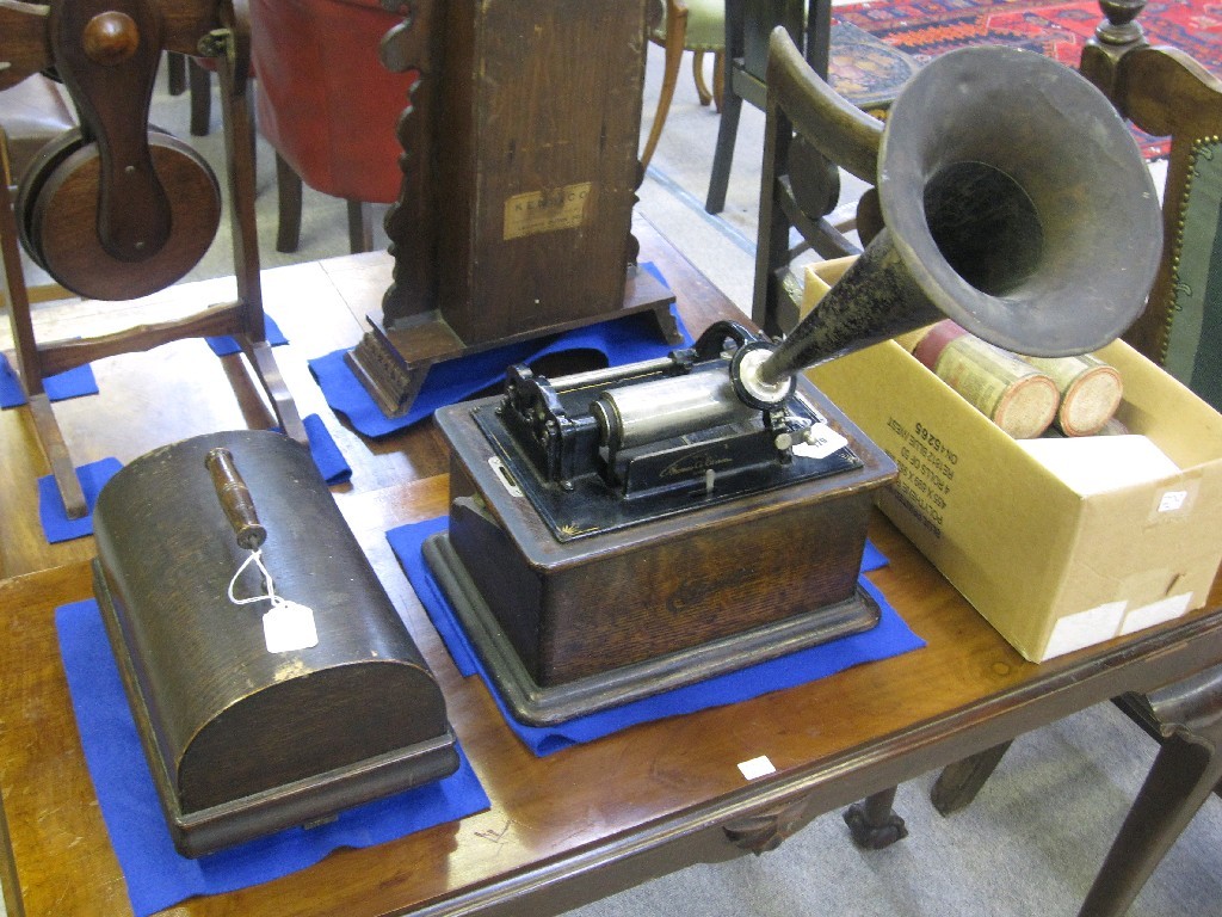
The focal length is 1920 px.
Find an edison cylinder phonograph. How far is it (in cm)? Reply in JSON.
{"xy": [750, 441], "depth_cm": 131.9}
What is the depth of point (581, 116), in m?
1.592
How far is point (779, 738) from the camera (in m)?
1.324
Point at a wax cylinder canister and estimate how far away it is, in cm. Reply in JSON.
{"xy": [991, 379], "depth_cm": 143.2}
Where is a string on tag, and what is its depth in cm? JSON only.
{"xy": [281, 614], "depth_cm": 119.4}
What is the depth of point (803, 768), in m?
1.308
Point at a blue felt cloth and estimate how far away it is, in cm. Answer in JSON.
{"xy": [668, 701], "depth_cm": 133.7}
